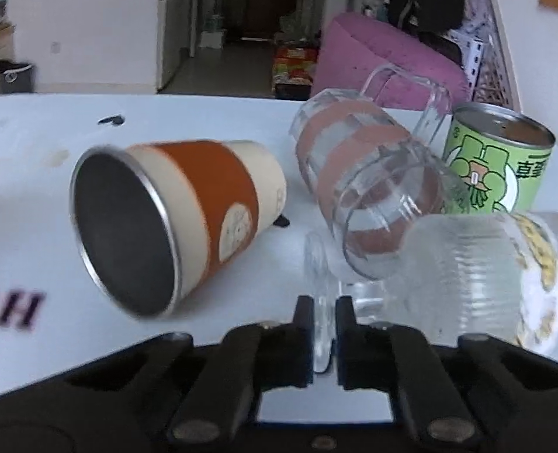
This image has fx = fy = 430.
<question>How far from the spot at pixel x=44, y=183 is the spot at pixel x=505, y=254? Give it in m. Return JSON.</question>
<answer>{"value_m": 0.309}</answer>
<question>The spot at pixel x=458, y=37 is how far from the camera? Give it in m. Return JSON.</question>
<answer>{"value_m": 0.726}</answer>
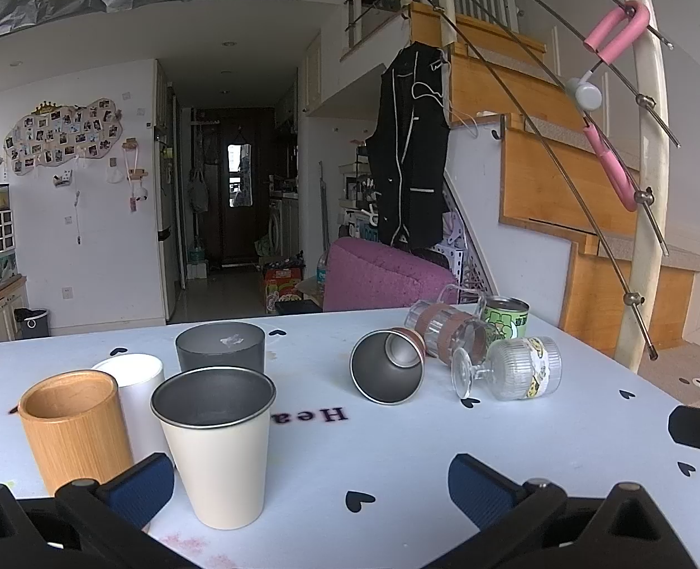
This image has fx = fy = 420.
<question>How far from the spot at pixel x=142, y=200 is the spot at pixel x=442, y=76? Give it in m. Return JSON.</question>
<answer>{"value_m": 2.242}</answer>
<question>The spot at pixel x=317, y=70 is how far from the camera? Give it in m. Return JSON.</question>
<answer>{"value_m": 2.313}</answer>
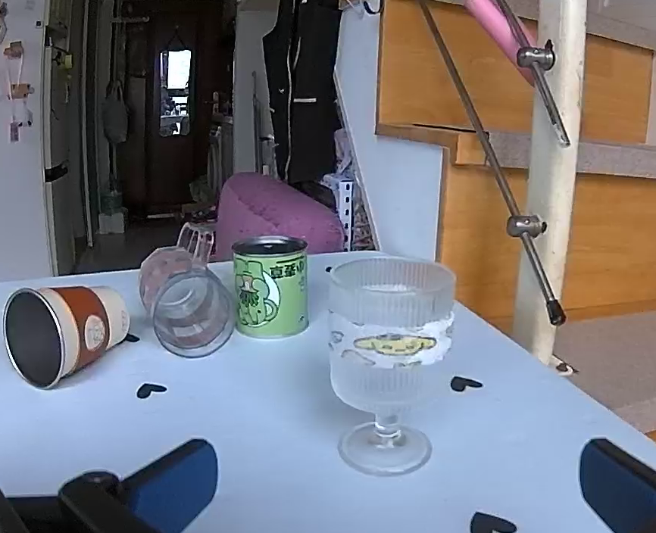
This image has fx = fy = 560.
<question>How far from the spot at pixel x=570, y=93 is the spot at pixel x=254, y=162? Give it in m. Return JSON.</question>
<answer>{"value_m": 2.453}</answer>
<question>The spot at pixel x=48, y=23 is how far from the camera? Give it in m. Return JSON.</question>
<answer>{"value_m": 2.471}</answer>
